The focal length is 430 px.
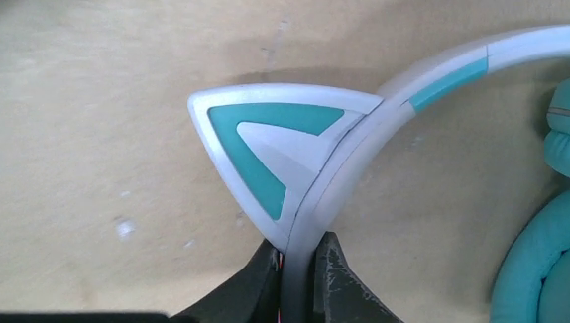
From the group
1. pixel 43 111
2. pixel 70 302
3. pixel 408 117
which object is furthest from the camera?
pixel 70 302

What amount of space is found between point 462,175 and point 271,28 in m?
0.088

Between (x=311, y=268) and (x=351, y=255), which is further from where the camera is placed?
(x=351, y=255)

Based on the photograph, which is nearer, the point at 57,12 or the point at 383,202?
the point at 57,12

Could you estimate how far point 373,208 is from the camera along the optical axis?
158 mm

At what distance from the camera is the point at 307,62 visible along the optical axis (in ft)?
0.457

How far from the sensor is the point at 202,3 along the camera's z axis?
0.432 feet

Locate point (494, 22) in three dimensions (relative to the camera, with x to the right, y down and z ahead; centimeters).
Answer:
(7.1, -4.8, 13.9)

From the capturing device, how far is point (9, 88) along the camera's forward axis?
0.446 feet

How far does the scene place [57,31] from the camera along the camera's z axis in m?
0.132

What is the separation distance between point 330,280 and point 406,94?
54 mm

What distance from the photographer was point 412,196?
15.8cm

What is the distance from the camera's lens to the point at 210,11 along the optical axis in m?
0.133

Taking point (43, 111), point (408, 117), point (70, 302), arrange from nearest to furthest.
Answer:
point (408, 117) → point (43, 111) → point (70, 302)

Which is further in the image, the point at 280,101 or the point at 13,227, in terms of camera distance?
the point at 13,227

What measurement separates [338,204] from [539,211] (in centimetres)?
9.8

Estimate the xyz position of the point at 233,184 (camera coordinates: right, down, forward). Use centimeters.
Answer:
(-1.4, 0.7, 12.2)

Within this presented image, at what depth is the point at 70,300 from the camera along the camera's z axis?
0.160m

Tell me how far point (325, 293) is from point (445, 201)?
0.087 metres

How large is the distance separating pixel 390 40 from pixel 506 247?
0.327 ft

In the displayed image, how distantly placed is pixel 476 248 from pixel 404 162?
51 mm

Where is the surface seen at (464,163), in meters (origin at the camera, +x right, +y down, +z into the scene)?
(0.068, 0.001, 0.155)

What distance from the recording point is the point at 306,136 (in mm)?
120
